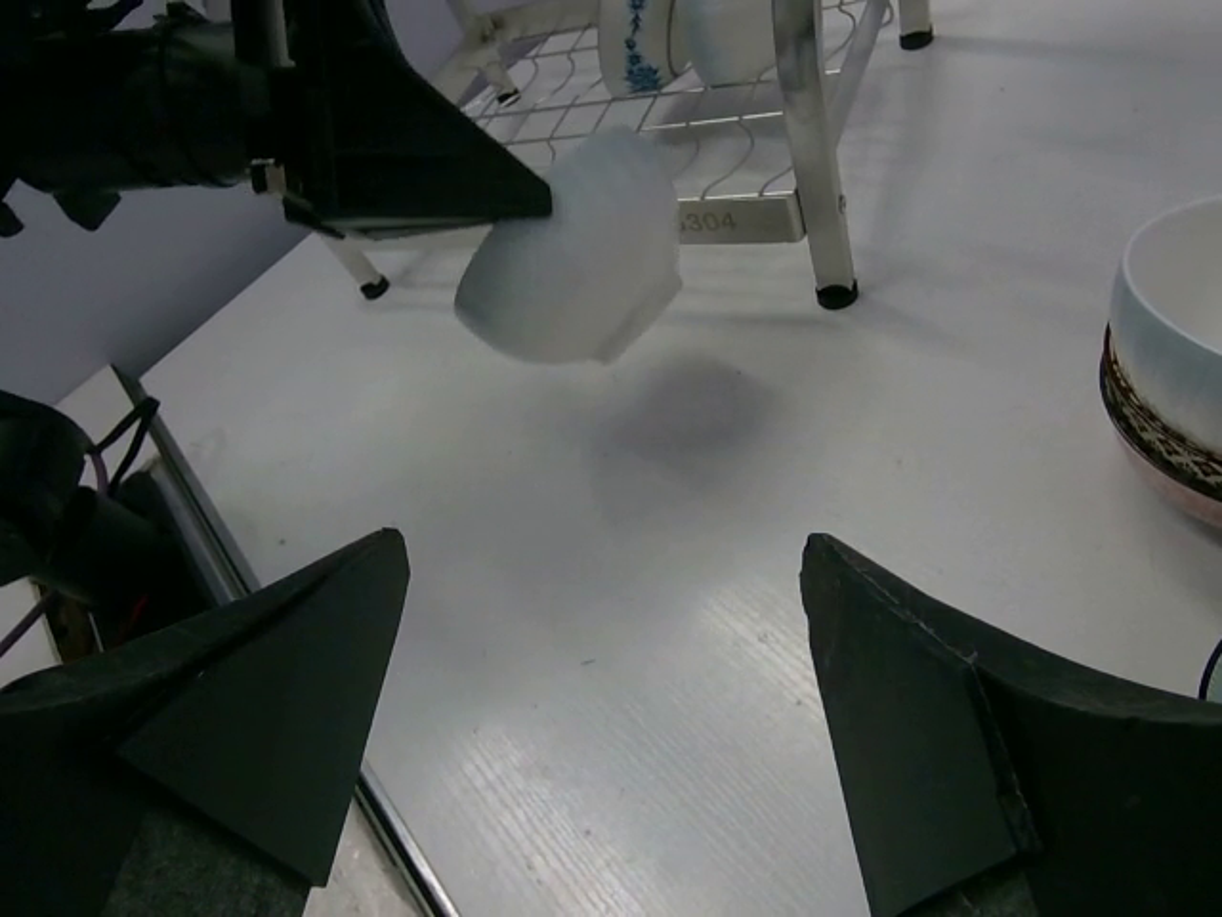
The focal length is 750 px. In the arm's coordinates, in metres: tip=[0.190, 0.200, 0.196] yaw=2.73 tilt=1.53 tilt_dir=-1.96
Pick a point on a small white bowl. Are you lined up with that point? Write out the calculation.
Small white bowl: at (1169, 281)
Spot straight below the gripper: (799, 783)
Gap right in the picture ≈ 0.163 m
Gap up in the picture ≈ 0.129 m
Picture right, in the arm's axes = (cos(yaw), sin(yaw)) = (cos(2.73), sin(2.73)) = (-0.916, 0.400)
Picture up, in the arm's axes = (-sin(yaw), cos(yaw)) = (-0.400, -0.916)
Move = gap right × picture right + gap up × picture up = 0.163 × (-0.916, 0.400) + 0.129 × (-0.400, -0.916) = (-0.201, -0.053) m
Target = tip + move = (0.190, 0.200) + (-0.201, -0.053) = (-0.011, 0.147) m
Length of the move = √((-0.201)² + (-0.053)²) = 0.208 m
Lined up (within 0.02 m)? 0.208 ≥ 0.02, so no
